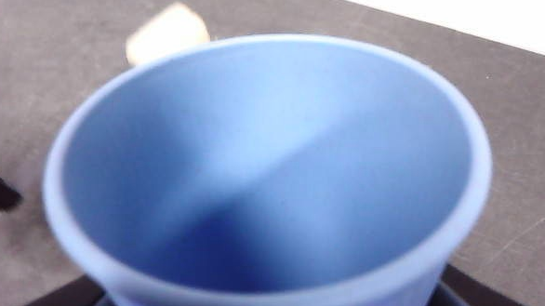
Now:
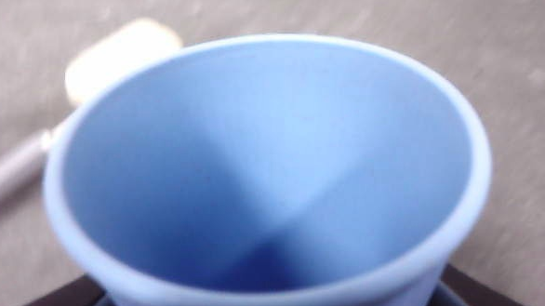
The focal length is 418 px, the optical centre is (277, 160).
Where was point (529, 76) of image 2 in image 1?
hidden
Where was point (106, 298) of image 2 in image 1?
on the gripper
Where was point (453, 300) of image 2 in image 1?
on the gripper
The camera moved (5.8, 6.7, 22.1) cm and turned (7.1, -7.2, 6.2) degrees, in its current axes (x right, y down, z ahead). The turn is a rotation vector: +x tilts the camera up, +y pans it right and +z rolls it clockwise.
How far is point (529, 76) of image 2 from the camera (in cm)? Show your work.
Same point in image 1: hidden, so can't triangulate
Depth ≈ 29.8 cm
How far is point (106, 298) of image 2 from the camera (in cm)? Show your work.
Same point in image 1: it moves with the camera, so can't triangulate
Depth ≈ 8.1 cm
